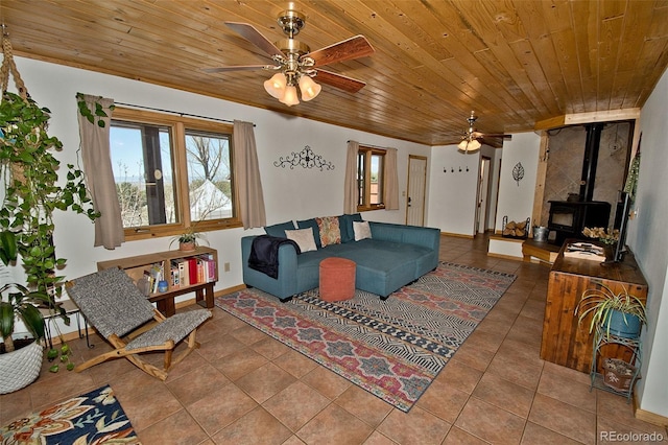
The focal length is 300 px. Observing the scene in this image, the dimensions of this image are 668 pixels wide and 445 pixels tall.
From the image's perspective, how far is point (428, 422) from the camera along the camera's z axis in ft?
6.23

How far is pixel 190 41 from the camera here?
2.22 m

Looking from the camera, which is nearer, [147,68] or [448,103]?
[147,68]

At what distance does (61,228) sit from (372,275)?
10.4 ft

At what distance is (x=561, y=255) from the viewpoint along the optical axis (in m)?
3.00

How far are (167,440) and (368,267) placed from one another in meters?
2.56

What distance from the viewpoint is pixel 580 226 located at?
191 inches

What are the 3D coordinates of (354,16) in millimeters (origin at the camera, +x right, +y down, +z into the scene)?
(124, -1260, 1845)

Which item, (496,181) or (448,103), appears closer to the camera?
(448,103)

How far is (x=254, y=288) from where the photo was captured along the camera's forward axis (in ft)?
13.4

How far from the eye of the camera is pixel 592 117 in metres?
4.37

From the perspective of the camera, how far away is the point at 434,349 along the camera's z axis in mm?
2697

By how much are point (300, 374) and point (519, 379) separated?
169cm

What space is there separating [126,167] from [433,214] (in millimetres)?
7134

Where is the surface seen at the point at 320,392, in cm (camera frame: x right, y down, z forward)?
(-9, 122, 216)

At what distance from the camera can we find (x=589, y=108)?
13.6 feet

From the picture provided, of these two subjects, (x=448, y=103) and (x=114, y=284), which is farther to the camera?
(x=448, y=103)

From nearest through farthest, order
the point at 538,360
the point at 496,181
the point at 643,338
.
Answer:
the point at 643,338 < the point at 538,360 < the point at 496,181

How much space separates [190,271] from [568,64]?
13.5ft

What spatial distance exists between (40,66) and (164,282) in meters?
2.14

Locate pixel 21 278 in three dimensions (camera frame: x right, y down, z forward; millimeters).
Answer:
(-2690, 480, 2596)

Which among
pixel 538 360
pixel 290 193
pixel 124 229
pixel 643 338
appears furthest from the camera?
pixel 290 193

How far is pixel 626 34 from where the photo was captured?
2027 mm
